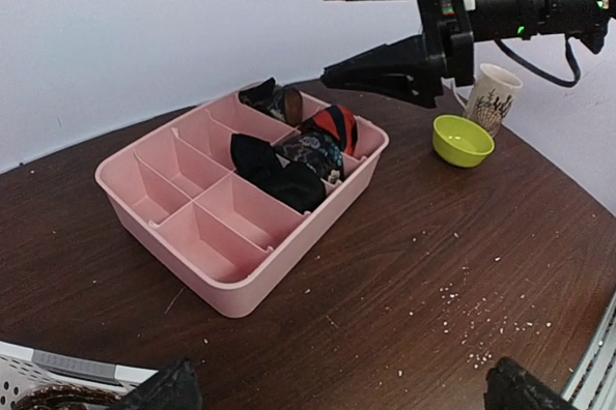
**Question:** Compared with the jaws, is the pink divided tray near (230, 240) on the left or the right?
**Answer:** left

**Question:** How deep is the pink divided tray near (230, 240) relative to the fingertips, in the gripper's pointing direction, in centimetres? Just the number.
**Answer:** 23.4

